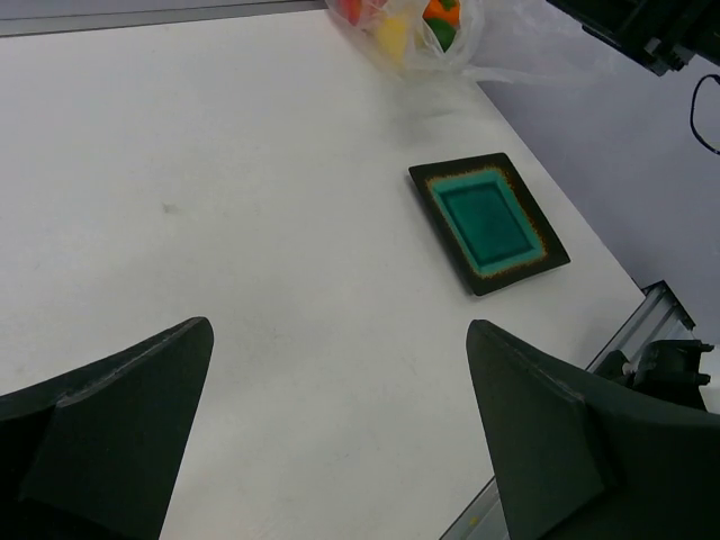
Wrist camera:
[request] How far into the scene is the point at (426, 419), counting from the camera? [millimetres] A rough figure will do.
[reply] 482
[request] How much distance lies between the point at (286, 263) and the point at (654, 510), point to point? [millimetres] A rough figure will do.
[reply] 448
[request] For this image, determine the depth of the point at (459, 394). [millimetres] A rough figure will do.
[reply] 513
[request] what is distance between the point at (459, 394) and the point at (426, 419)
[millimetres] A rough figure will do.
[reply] 56
